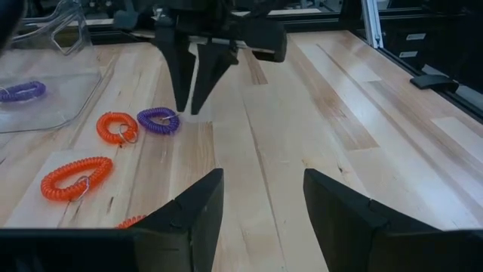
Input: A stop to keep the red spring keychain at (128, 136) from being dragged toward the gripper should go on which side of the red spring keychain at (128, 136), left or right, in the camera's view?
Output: right
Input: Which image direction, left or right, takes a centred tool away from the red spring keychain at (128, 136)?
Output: right
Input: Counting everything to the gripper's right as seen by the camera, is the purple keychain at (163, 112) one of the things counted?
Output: no
